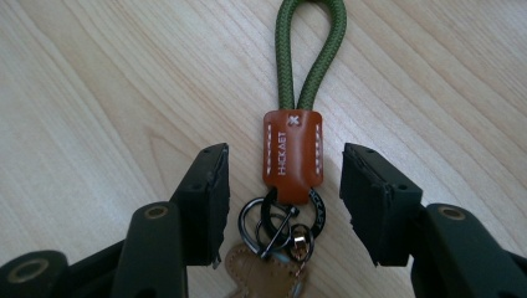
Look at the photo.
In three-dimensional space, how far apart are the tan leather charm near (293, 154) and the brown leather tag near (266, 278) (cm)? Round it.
Around 5 cm.
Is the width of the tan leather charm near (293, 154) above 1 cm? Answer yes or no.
Yes.
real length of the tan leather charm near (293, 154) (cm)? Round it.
Around 4 cm.
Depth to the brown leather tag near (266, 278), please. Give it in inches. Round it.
Around 4 in.
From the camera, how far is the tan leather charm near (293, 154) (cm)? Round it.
Around 11 cm.
